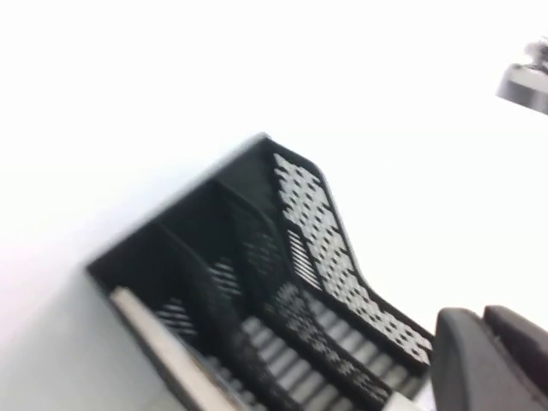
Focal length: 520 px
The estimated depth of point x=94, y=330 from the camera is 0.591 m.
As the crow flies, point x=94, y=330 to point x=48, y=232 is 0.147 m.
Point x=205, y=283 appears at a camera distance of 0.500 m.
